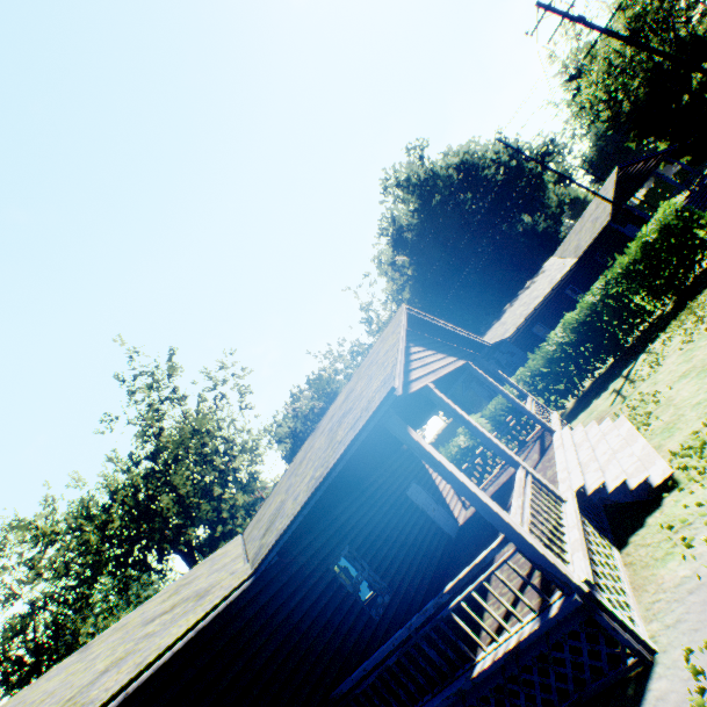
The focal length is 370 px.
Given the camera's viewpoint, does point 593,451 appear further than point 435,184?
No

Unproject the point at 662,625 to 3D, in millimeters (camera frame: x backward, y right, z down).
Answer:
(-4682, 3969, 3487)

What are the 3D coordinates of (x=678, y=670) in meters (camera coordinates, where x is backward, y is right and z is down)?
(-4.09, 3.65, 3.56)

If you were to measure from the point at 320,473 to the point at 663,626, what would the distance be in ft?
16.2

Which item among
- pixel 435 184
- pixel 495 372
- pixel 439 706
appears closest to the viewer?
pixel 439 706

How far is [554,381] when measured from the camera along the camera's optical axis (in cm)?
1688

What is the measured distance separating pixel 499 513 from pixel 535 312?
91.5ft

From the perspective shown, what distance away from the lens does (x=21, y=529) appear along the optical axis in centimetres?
2997

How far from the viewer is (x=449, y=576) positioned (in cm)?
1006

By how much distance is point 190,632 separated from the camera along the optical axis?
5.35 meters

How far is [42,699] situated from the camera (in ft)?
20.6

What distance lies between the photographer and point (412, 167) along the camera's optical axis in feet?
151

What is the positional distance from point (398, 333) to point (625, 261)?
44.2 ft

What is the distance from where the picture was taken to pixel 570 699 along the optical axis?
493cm

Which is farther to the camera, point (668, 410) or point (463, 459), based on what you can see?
point (463, 459)

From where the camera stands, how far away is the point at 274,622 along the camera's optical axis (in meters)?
7.28

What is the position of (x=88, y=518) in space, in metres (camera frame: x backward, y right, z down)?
(-30.67, -21.57, 13.46)

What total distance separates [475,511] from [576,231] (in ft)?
98.9

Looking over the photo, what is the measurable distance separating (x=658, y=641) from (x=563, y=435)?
6.62m

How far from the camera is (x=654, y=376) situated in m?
11.1

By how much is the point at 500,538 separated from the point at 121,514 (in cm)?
4274

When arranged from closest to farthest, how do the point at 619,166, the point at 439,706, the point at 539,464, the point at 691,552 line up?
the point at 691,552, the point at 439,706, the point at 539,464, the point at 619,166

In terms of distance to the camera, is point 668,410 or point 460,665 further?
point 668,410
